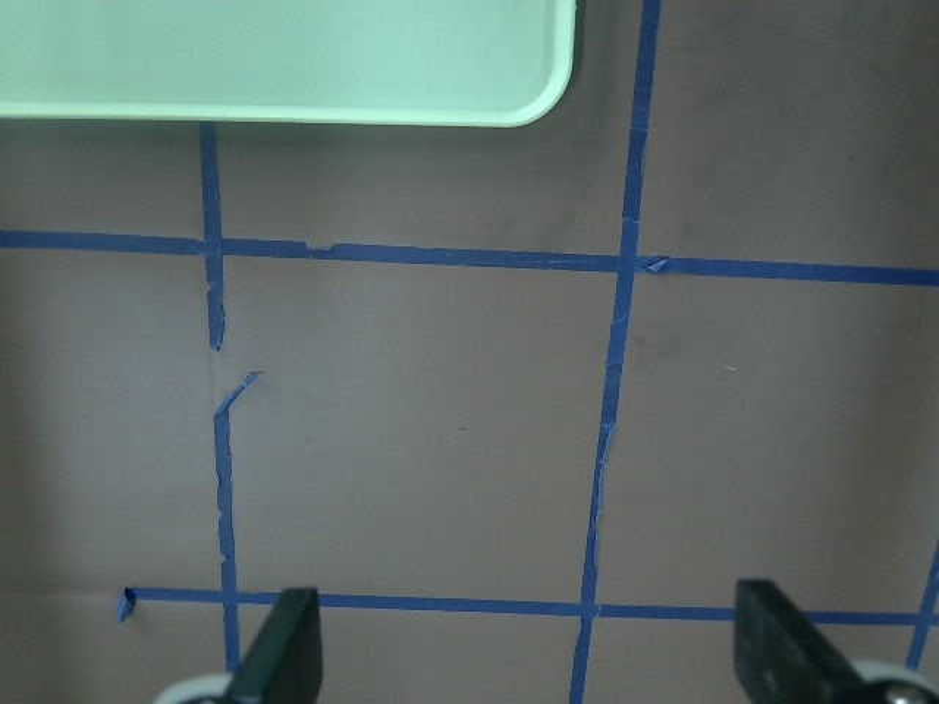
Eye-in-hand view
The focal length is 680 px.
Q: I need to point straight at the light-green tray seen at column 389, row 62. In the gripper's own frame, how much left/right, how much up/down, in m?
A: 0.059 m to the left; 0.195 m up.
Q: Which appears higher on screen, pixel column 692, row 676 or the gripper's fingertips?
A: The gripper's fingertips.
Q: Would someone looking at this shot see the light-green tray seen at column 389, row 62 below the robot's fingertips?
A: No.
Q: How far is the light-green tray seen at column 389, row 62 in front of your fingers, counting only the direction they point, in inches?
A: Approx. 9.2 in.
